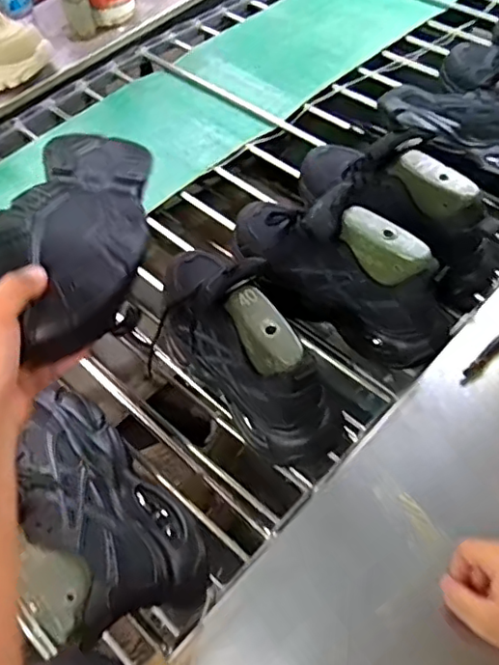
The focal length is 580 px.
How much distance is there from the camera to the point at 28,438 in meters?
0.586

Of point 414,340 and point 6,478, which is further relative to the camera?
point 414,340

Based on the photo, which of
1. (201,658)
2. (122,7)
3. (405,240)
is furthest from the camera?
(122,7)

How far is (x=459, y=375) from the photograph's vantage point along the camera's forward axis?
62.1 cm

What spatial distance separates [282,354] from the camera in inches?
21.19

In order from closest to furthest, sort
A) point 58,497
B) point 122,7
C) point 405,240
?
1. point 58,497
2. point 405,240
3. point 122,7

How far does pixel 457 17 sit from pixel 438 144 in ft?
1.777

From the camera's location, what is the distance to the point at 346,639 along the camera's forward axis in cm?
48.3

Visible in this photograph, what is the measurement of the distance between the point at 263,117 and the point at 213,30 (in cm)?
36.4

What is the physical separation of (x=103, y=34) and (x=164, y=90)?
216mm

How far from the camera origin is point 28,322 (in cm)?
41.6

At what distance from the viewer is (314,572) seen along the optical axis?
509mm

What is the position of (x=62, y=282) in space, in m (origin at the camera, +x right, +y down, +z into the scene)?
(-0.137, -0.036, 0.431)

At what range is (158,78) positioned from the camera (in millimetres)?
1120

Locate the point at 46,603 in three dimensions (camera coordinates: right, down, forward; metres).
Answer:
(-0.169, 0.226, 0.483)

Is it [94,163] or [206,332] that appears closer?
[94,163]

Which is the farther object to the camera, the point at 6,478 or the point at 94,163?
the point at 94,163

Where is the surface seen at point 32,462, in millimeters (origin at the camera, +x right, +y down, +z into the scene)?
(-209, 126, 563)

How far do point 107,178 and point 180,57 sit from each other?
722 millimetres

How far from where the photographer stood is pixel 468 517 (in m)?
0.556

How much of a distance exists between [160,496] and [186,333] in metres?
0.190

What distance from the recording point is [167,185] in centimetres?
92.0

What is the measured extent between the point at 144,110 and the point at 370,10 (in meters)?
0.526
